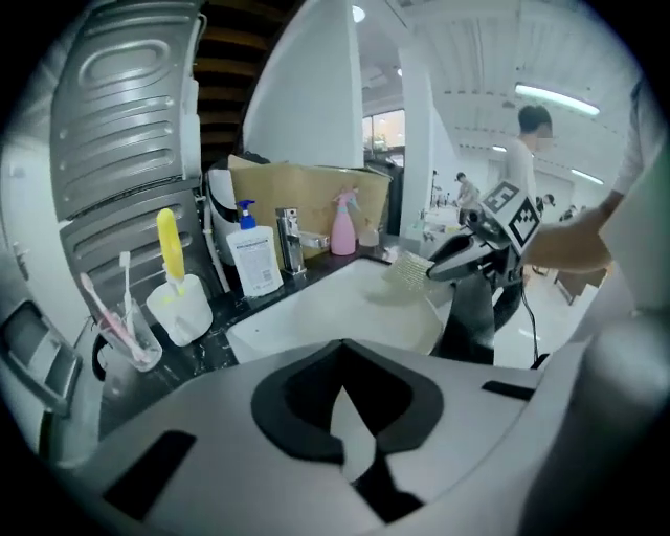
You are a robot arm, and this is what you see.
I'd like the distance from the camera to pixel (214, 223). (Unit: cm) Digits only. 114.3
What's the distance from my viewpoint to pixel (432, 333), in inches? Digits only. 9.5
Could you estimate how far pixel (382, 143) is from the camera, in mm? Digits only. 3629
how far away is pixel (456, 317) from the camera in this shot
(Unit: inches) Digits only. 9.9
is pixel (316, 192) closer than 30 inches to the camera Yes
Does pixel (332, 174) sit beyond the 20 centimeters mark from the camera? Yes
